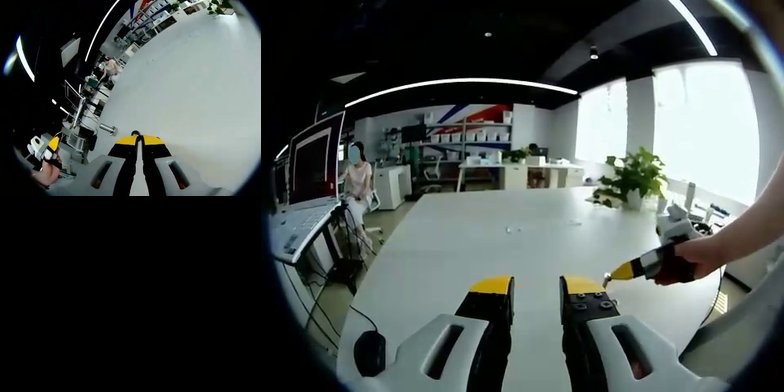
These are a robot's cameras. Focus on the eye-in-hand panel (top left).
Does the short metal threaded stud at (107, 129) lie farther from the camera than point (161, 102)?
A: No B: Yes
B
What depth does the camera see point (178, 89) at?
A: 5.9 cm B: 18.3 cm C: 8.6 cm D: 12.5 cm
B
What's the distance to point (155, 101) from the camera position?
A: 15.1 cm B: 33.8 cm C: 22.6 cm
C
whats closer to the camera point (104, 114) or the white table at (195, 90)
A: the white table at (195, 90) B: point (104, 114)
A
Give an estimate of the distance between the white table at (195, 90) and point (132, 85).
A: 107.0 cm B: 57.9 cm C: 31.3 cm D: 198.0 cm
C
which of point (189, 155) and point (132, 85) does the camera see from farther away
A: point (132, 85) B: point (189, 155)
A
